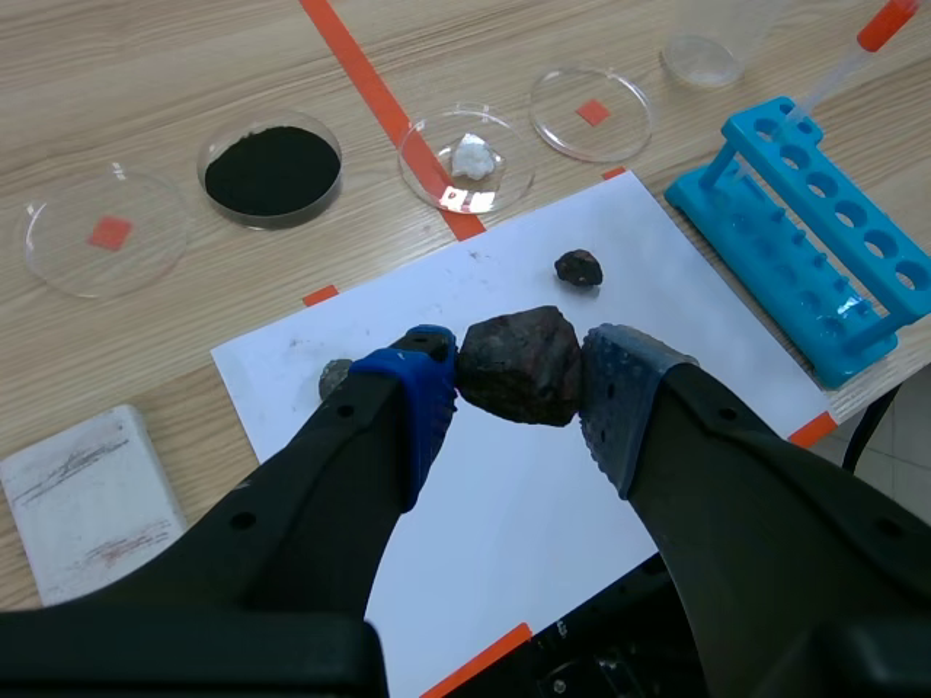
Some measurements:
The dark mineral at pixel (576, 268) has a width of 2.5 cm.
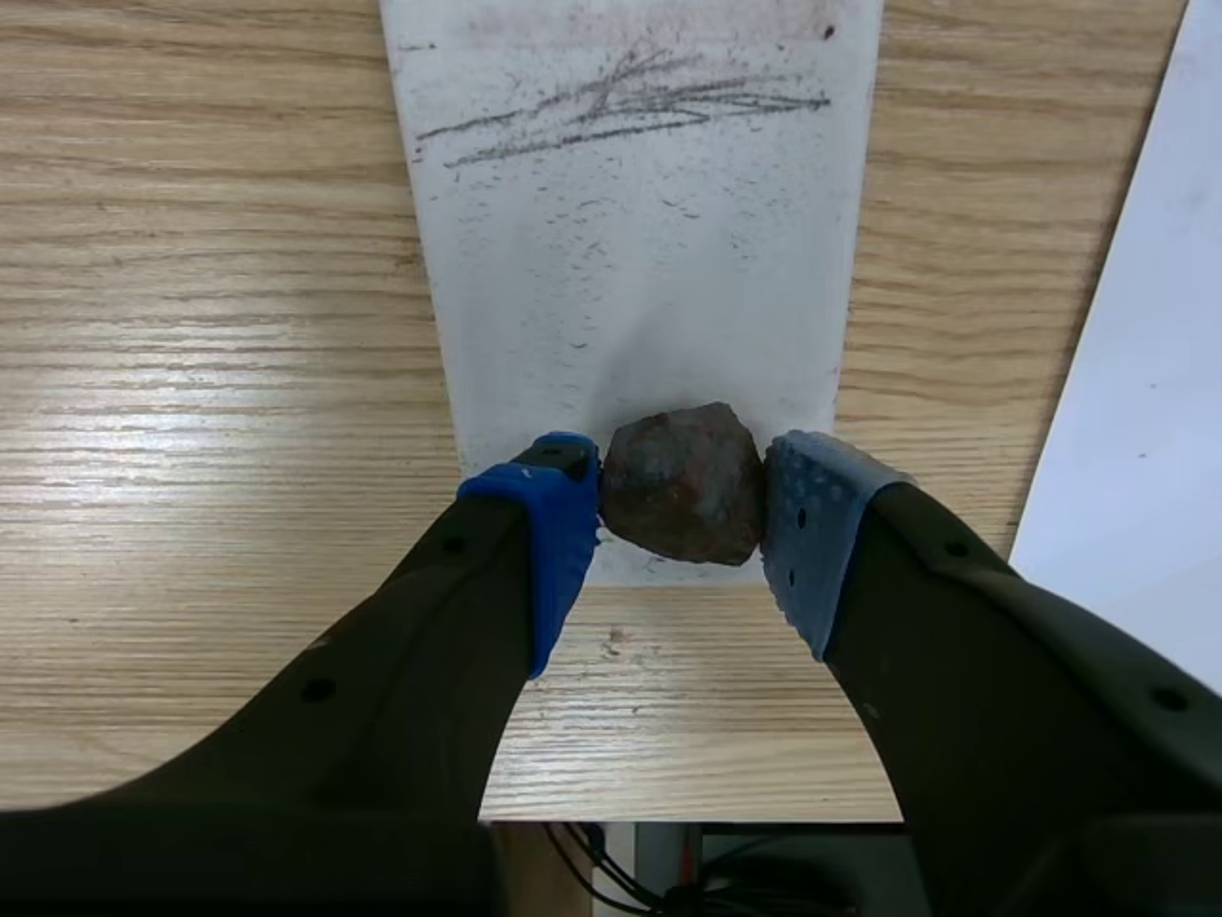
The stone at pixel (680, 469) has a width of 2.9 cm.
